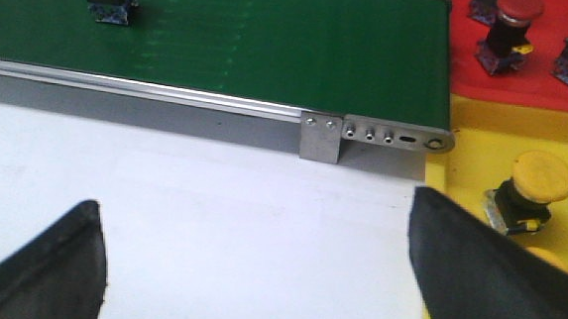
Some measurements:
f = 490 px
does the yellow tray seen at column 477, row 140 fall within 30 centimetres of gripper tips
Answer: No
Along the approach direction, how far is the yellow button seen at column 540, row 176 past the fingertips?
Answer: 7.4 inches
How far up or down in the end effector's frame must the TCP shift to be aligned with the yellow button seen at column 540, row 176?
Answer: Down: 3.6 inches
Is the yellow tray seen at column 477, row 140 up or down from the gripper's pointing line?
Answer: Down
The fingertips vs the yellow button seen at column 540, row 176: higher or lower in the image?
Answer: Lower
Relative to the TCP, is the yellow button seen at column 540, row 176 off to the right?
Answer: Yes
